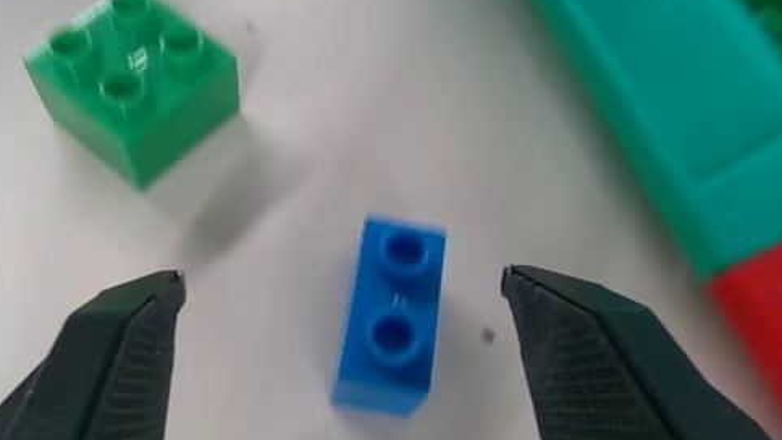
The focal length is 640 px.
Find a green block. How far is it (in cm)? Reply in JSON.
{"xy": [128, 76], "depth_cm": 13.2}
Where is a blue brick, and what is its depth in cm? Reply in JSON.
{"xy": [383, 371], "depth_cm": 11.0}
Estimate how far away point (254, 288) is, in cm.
14.2
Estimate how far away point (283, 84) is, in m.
0.164
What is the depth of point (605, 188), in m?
0.155
